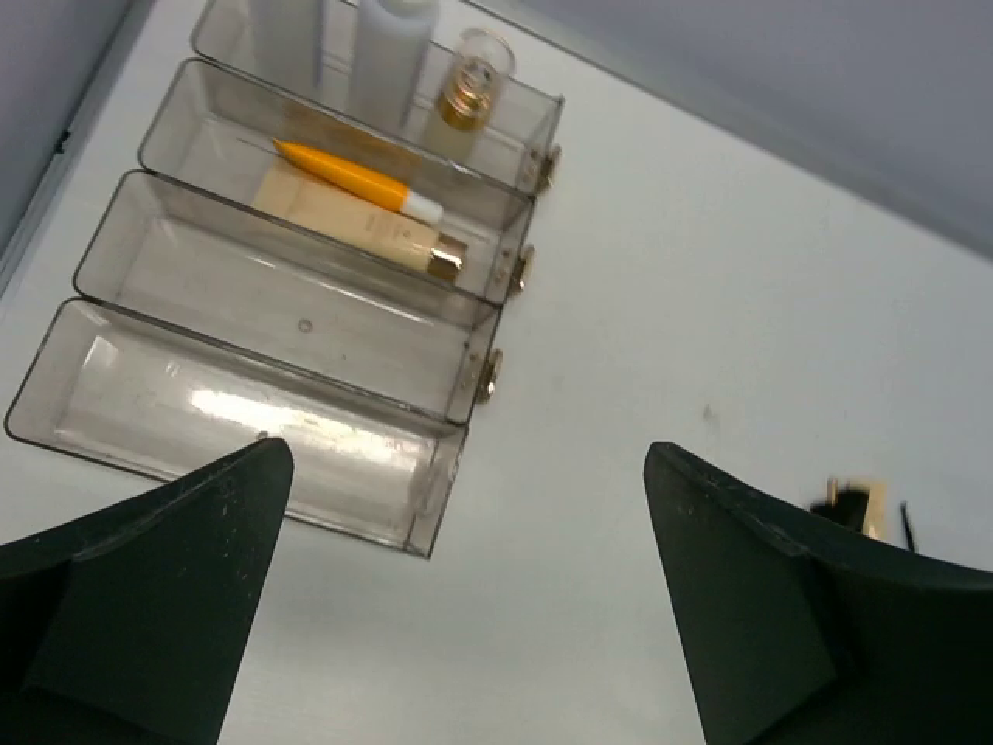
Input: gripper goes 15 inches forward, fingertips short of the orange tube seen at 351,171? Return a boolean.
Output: false
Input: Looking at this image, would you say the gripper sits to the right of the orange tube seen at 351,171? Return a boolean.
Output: true
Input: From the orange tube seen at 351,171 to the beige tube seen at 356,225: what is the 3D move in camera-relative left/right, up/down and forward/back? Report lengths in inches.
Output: 0.1 inches to the right, 1.4 inches down, 0.1 inches forward
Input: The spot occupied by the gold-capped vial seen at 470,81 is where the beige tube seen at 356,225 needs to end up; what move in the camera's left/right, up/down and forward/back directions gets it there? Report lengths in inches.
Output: 3.0 inches to the right, 2.9 inches up, 1.6 inches back
